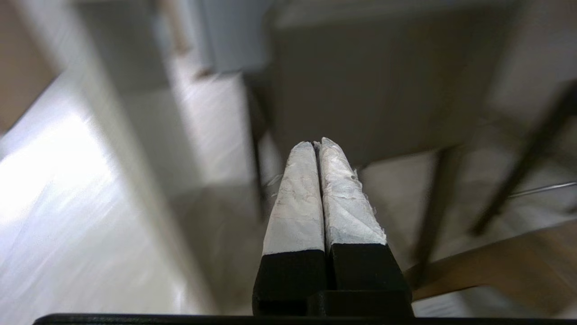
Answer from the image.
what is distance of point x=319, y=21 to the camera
Roughly 31.9cm.
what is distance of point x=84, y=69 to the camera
Roughly 34.1cm.
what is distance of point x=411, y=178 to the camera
Roughly 124.7cm.
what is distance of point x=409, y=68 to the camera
Roughly 39.3cm.
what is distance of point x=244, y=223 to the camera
Roughly 110.2cm.
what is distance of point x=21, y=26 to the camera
Roughly 200.3cm.
